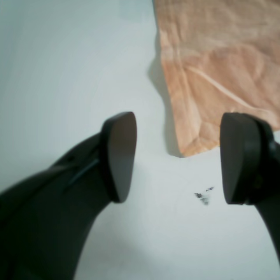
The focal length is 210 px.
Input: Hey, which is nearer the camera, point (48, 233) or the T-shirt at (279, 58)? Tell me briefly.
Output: Closer: point (48, 233)
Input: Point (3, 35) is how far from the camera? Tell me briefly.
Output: I'd estimate 0.393m.
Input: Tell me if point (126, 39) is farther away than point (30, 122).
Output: No
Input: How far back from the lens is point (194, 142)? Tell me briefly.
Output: I'd estimate 0.188m.
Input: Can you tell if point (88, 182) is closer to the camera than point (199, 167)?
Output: Yes
